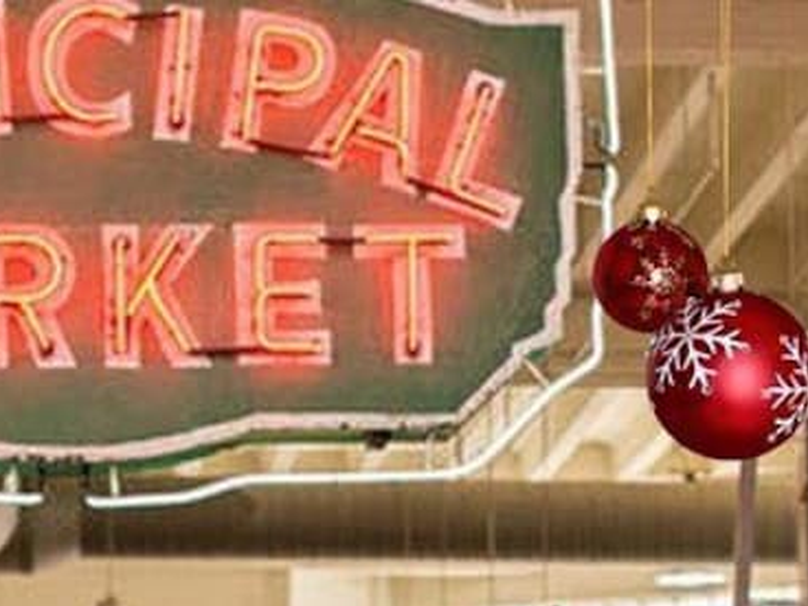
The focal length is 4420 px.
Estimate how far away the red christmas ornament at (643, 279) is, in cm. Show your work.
Edges: (602, 310), (694, 237)
True size ≈ 20.1 cm
Size in pixels = √((694 − 602)² + (310 − 237)²) = 117 px
Distance = focal length × true size / size in pixels = 4420 × 20.1 / 117 = 759.3 cm
